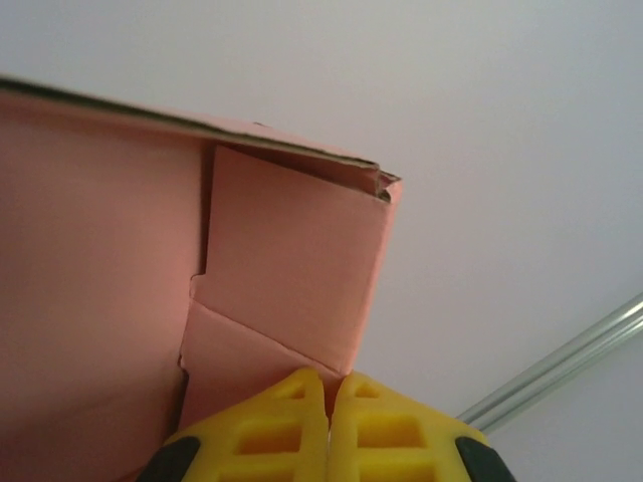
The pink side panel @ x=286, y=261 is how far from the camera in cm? 8.1 centimetres
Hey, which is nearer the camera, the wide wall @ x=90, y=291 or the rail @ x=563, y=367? The wide wall
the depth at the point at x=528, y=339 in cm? 57.9 centimetres
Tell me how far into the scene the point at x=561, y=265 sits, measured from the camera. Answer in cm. 52.2 centimetres
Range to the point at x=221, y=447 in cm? 6.1 centimetres
